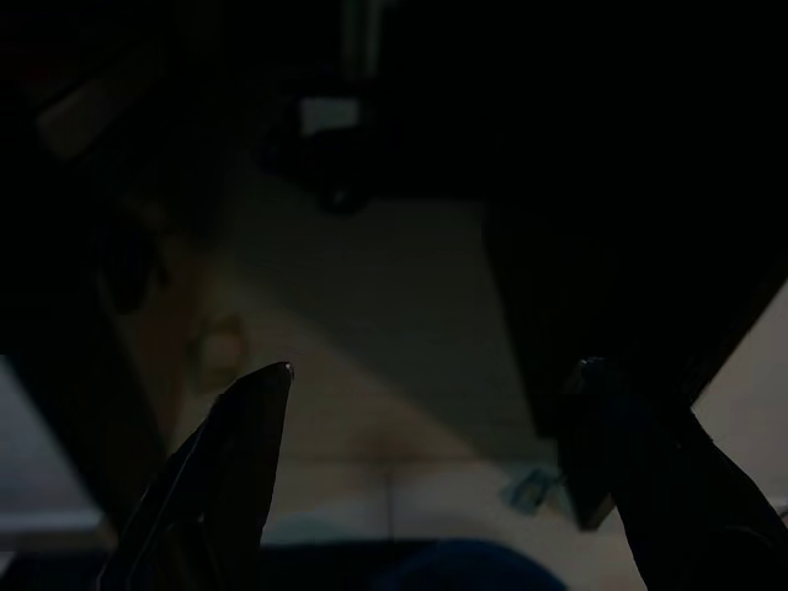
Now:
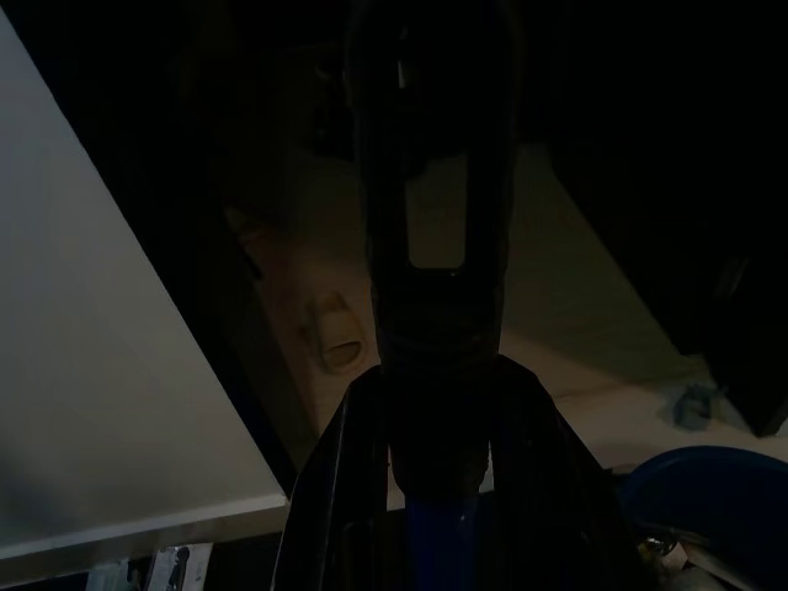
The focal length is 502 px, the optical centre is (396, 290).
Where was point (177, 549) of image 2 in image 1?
out of view
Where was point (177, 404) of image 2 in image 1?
out of view
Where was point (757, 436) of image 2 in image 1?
[581, 529]
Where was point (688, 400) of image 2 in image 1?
[530, 484]
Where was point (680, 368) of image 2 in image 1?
[532, 451]
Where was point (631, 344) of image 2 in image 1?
[495, 418]
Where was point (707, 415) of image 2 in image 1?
[539, 502]
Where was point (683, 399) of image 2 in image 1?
[526, 482]
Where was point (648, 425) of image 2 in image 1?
[485, 502]
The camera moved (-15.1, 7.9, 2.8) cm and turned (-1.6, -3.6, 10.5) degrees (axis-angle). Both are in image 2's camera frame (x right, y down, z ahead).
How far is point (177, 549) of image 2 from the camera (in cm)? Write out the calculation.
In image 1: out of view, so can't triangulate
Estimated depth ~ 75.8 cm
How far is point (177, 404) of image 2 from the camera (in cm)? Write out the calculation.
In image 1: out of view, so can't triangulate
Estimated depth ~ 57.3 cm
